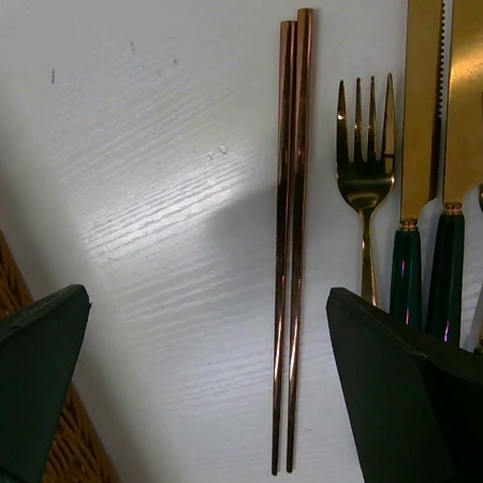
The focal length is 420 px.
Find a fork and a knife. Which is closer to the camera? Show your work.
Fork: pixel (364, 177), depth ≈ 18.2 cm
Knife: pixel (473, 25), depth ≈ 15.9 cm
Compare the depths: 15.9 < 18.2
Closer to the camera: knife
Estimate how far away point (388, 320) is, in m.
0.108
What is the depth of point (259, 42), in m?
0.183
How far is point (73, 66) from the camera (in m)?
0.209
